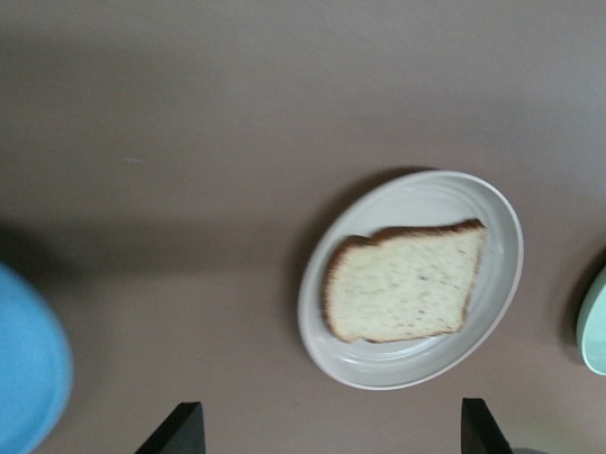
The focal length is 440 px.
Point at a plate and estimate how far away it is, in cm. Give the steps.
Position in the image: (428, 198)
Endpoints: (322, 368), (498, 192)
Apparent size = sqrt((498 - 322)^2 + (368 - 192)^2) = 249 px
Physical size ≈ 19.7 cm
Depth = focal length * physical size / apparent size = 440 * 19.7 / 249 = 34.8 cm
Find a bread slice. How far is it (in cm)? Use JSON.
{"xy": [398, 284], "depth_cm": 35.3}
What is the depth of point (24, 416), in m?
0.277
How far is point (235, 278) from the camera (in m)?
0.312
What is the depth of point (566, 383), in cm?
55.0
